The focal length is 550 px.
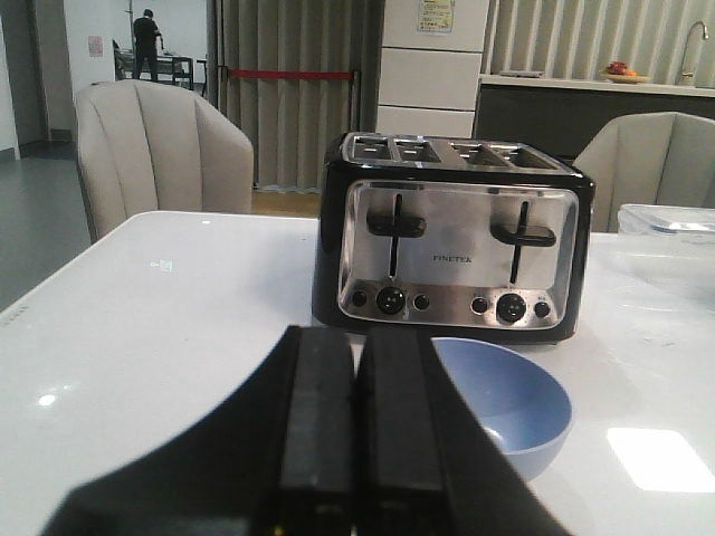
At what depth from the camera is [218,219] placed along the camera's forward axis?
0.890 metres

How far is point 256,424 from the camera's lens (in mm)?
80

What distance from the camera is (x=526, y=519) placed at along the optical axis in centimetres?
6.6

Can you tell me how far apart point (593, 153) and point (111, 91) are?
141.7cm

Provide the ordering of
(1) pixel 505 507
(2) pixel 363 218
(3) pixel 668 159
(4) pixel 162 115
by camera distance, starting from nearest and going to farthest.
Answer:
(1) pixel 505 507
(2) pixel 363 218
(4) pixel 162 115
(3) pixel 668 159

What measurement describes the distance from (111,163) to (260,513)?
4.970 ft

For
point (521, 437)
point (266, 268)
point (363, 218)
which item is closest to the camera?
point (521, 437)

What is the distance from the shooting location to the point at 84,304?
581 mm

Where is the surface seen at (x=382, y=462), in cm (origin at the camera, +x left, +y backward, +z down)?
(-0.3, -7.5, 3.0)

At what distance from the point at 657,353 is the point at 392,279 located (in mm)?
279

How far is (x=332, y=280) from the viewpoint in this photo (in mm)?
516

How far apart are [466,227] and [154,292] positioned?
1.164ft

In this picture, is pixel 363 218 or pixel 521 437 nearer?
pixel 521 437

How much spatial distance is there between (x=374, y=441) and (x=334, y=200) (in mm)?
423

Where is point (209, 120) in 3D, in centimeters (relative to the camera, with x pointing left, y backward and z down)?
(45.3, -167.3, -37.5)

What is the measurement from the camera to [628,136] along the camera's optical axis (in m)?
1.740

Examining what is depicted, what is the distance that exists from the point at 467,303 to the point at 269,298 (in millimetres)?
228

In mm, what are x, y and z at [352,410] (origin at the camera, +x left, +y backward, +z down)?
(1, -89, 27)

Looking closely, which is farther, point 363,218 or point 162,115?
point 162,115

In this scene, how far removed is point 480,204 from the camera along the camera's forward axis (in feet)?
1.620

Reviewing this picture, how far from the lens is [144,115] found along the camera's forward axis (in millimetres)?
1565

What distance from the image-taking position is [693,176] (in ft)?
5.473
